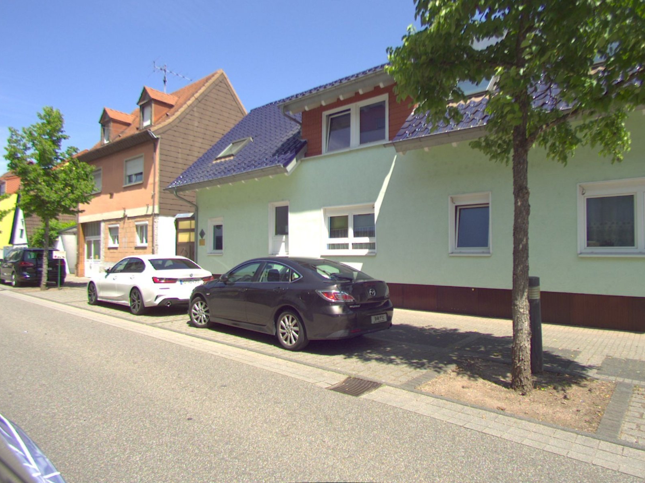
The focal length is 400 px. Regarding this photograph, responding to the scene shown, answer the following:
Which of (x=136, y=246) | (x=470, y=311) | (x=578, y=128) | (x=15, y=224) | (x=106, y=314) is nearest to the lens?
(x=578, y=128)

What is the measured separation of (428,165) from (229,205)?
26.9ft

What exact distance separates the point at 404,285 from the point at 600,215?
4.57 metres

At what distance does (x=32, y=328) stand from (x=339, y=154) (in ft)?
27.6

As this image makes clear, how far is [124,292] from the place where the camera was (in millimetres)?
10340

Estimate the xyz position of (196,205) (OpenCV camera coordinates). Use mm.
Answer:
(-5162, -1438, 16844)

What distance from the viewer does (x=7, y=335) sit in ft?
24.3

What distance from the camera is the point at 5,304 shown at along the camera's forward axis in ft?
40.4

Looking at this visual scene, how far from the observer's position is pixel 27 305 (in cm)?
1228

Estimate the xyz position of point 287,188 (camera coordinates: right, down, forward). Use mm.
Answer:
(-1131, -1719, 13336)

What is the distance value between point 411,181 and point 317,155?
361cm

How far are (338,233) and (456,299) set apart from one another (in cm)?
431

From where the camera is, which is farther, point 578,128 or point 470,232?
point 470,232

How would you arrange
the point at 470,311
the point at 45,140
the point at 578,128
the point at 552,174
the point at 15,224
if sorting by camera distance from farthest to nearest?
the point at 15,224, the point at 45,140, the point at 470,311, the point at 552,174, the point at 578,128

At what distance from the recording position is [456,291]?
9.52m

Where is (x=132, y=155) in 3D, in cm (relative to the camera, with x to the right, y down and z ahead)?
(-960, -427, 2077)

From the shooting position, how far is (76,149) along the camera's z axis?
17.5 meters

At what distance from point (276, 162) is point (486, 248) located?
6753 millimetres

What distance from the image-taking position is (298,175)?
514 inches

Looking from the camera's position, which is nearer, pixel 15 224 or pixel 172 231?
pixel 172 231

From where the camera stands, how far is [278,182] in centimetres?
1367

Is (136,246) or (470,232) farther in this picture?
(136,246)

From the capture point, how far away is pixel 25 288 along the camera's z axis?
1797 cm
